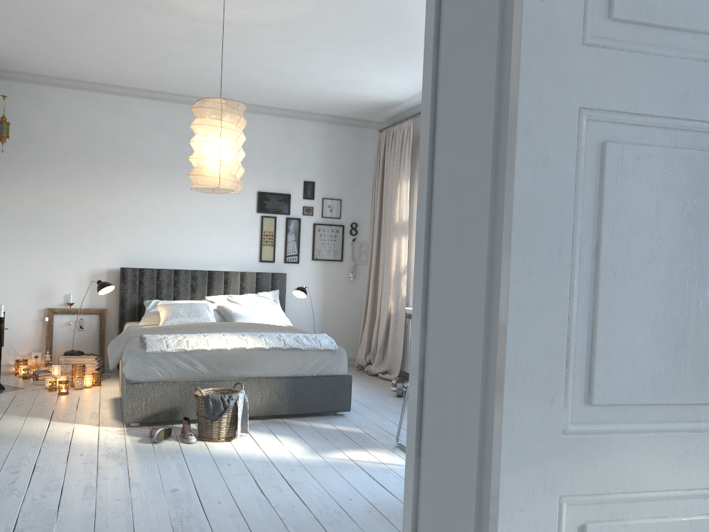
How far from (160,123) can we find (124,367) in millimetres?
2995

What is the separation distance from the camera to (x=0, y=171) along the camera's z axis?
226 inches

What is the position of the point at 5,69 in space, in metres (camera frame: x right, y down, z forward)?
(-3.20, -1.90, 5.62)

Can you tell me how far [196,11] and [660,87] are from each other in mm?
3649

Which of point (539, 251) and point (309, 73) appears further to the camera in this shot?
point (309, 73)

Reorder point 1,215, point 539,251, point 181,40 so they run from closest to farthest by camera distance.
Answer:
point 539,251 < point 181,40 < point 1,215

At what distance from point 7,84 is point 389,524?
17.5 feet

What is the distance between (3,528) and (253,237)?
433cm

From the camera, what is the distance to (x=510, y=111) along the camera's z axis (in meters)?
1.12

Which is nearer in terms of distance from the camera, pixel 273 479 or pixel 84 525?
pixel 84 525

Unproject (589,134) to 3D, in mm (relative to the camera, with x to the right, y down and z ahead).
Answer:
(435, -265, 1137)

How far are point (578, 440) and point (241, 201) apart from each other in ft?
19.0

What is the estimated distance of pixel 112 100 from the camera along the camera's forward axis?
19.9 ft

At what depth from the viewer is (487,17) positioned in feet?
3.93

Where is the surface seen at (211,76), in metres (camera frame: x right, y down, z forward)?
(-1.30, -1.82, 5.56)

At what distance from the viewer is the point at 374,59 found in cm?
492

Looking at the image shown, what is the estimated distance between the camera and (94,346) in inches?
240

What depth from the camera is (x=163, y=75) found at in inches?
221

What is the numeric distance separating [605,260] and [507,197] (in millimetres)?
222

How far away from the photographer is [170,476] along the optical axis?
330 cm

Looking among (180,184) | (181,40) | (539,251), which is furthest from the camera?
(180,184)

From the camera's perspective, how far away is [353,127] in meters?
7.03
